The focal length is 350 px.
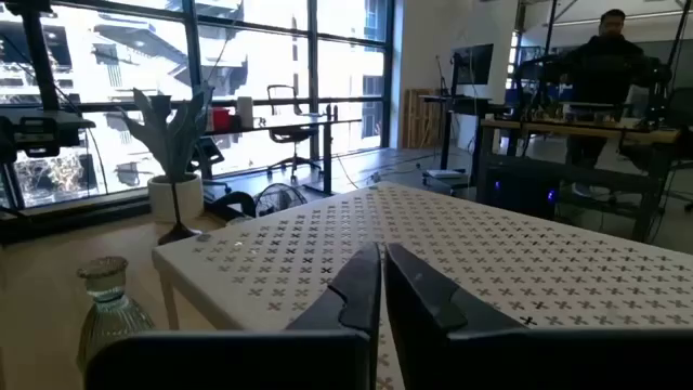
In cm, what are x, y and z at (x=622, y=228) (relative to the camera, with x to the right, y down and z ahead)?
(207.9, 25.8, 269.3)

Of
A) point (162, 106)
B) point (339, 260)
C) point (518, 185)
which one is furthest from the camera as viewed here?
point (518, 185)

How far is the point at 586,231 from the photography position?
24.9 centimetres

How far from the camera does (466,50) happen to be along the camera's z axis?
132.62 inches

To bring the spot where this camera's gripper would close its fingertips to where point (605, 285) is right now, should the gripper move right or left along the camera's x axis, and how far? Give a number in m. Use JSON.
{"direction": "right", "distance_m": 0.119}

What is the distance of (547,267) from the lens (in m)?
0.20

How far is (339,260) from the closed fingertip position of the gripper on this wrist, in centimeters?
9.2

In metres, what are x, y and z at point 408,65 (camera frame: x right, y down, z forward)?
(0.879, -2.075, 5.617)

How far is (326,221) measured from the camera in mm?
250

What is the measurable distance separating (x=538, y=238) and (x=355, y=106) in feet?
17.35

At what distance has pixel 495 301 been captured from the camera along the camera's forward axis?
0.16 m

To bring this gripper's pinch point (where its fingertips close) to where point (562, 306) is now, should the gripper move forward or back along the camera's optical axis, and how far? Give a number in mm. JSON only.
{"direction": "forward", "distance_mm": 53}

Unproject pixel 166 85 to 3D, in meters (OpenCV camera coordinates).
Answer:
(-1.825, -1.066, 3.381)

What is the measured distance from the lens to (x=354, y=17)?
4.96m

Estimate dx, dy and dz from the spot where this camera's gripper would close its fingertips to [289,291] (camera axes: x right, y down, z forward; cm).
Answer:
(-4.1, 2.8, 5.7)

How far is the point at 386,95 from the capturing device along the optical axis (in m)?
5.73

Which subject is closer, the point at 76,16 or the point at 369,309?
the point at 369,309

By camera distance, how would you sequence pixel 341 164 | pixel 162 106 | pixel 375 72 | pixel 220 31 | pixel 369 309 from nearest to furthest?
pixel 369 309, pixel 162 106, pixel 220 31, pixel 341 164, pixel 375 72

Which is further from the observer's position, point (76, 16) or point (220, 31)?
point (220, 31)

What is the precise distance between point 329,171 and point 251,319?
11.398ft

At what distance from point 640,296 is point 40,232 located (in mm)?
787

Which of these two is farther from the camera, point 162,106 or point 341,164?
point 341,164

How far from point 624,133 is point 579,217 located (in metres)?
0.77

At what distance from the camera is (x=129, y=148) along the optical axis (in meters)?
3.22

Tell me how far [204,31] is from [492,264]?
4.08m

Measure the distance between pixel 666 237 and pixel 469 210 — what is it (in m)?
3.41

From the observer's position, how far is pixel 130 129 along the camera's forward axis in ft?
1.95
